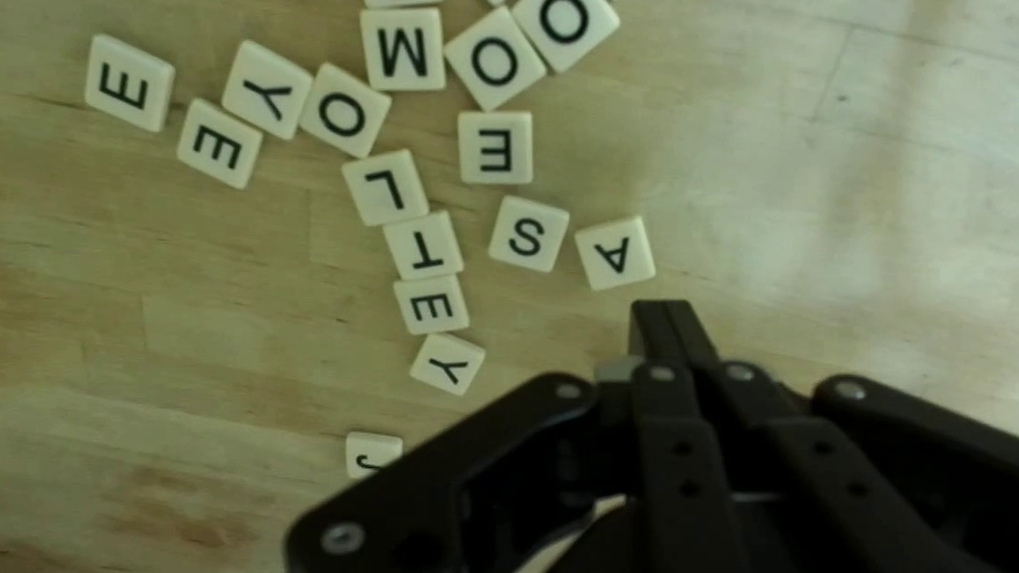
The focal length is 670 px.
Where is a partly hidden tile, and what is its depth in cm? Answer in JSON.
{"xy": [347, 107], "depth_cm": 16.8}
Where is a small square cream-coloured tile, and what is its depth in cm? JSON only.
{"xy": [128, 75], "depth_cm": 16.7}
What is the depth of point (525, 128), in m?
0.17
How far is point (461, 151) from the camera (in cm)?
17.3
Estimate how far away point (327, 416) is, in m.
0.23
